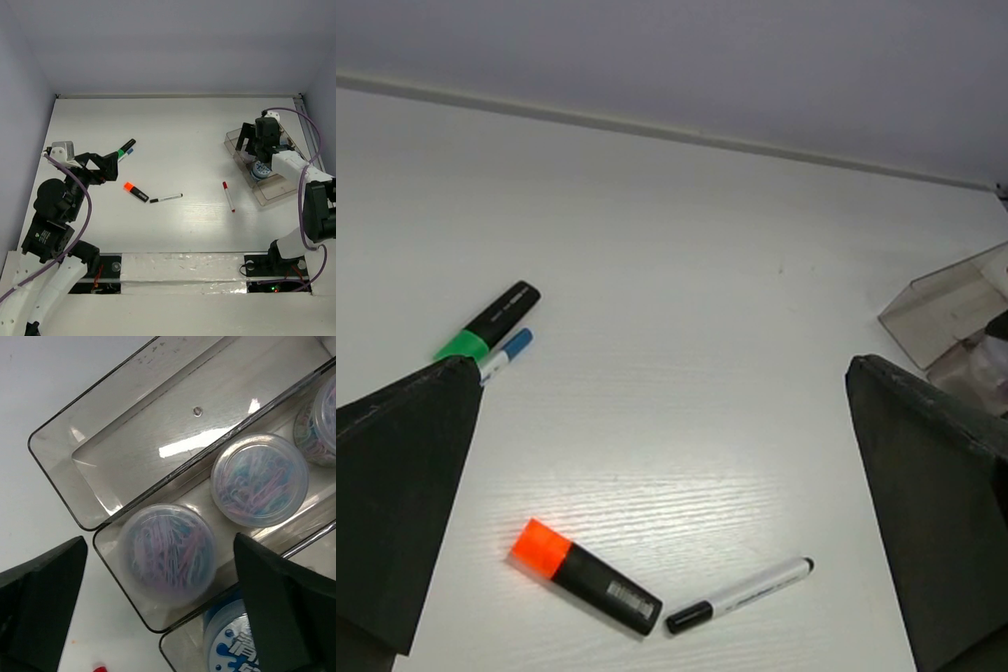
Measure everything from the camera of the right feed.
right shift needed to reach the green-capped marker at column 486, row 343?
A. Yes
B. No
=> B
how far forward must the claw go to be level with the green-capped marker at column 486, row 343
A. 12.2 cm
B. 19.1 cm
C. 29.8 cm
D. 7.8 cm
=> B
